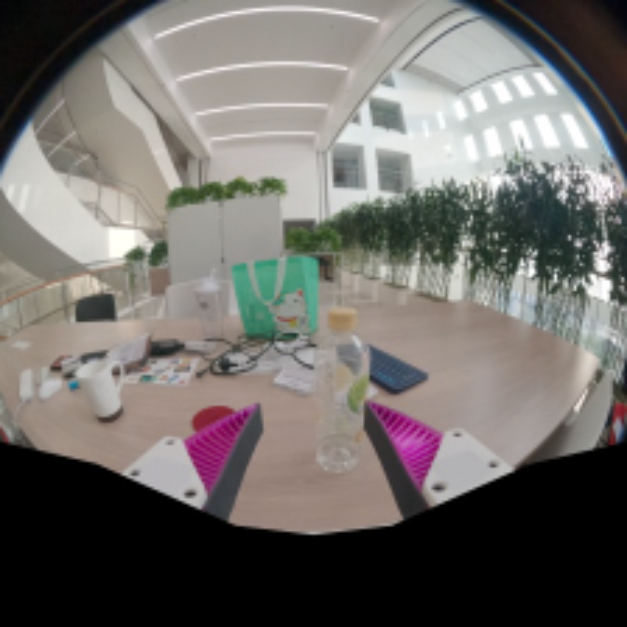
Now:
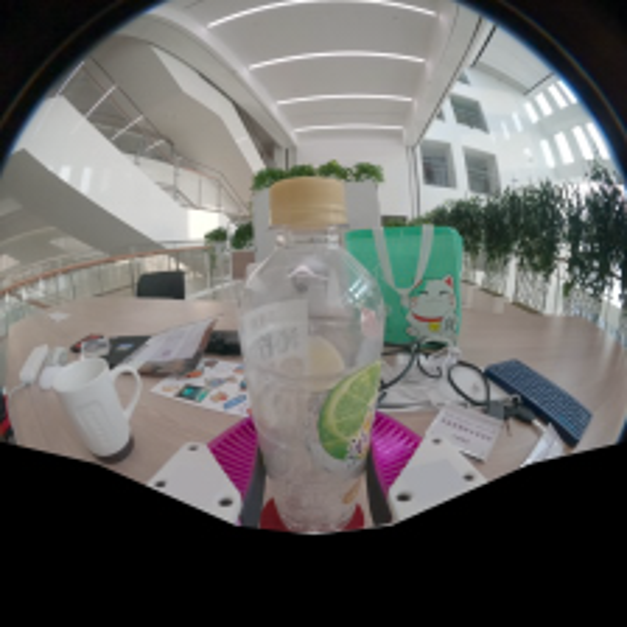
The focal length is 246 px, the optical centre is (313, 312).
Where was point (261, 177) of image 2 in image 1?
[176, 194]
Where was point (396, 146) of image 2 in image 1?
[307, 152]
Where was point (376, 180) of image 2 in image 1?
[279, 193]
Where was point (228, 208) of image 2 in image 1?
[143, 224]
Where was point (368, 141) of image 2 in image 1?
[279, 148]
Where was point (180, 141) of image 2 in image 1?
[106, 157]
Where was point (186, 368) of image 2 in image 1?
[139, 365]
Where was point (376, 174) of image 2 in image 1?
[280, 188]
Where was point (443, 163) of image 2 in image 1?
[355, 165]
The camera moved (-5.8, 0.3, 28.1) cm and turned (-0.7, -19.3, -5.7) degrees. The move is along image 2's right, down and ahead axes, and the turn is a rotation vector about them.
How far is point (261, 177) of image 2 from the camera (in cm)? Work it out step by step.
Match in image 1: (176, 194)
Lens distortion: too large to triangulate
Estimated depth ≈ 280.2 cm
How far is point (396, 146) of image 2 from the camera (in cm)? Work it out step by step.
Match in image 1: (307, 152)
Lens distortion: too large to triangulate
Estimated depth ≈ 609.5 cm
